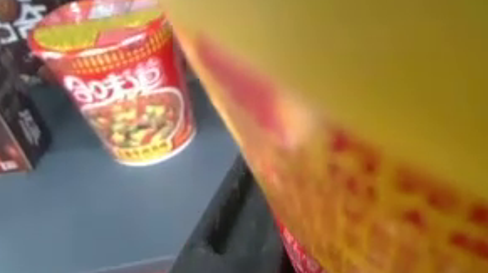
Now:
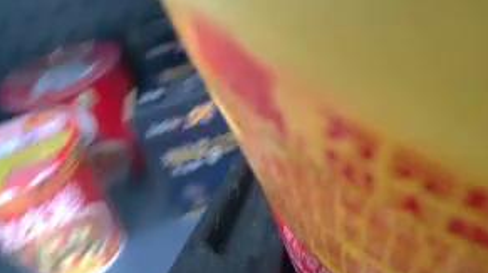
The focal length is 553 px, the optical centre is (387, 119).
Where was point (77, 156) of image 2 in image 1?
[164, 35]
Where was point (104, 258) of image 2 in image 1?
[173, 143]
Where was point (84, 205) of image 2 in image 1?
[162, 85]
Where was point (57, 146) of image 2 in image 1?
[148, 19]
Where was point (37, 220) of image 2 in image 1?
[118, 85]
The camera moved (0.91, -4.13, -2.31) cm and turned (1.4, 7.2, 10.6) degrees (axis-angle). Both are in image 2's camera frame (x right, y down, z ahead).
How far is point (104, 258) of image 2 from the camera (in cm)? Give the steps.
In image 1: (173, 143)
Lens distortion: small
Without the rotation = (173, 143) rotated by (-1.4, -7.2, -10.6) degrees = (98, 206)
Parallax in y = 206 − 258 = -52 px
Pixels from centre = 206 − 119 = 87 px
Depth = (focal length × move down − pixels from centre × move ahead) ÷ parallax = (553 × (-4.13) − 87 × (-2.31)) ÷ (-52) = (-2283.89 − (-200.97)) ÷ (-52) = -2082.92 ÷ (-52) = 40.1 cm
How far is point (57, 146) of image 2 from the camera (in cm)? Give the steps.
In image 1: (148, 19)
Lens distortion: small
Without the rotation = (148, 19) rotated by (-1.4, -7.2, -10.6) degrees = (47, 82)
Parallax in y = 82 − 146 = -64 px
Pixels from centre = 82 − 119 = -37 px
Depth = (focal length × move down − pixels from centre × move ahead) ÷ parallax = (553 × (-4.13) − (-37) × (-2.31)) ÷ (-64) = (-2283.89 − 85.47) ÷ (-64) = -2369.36 ÷ (-64) = 37.0 cm
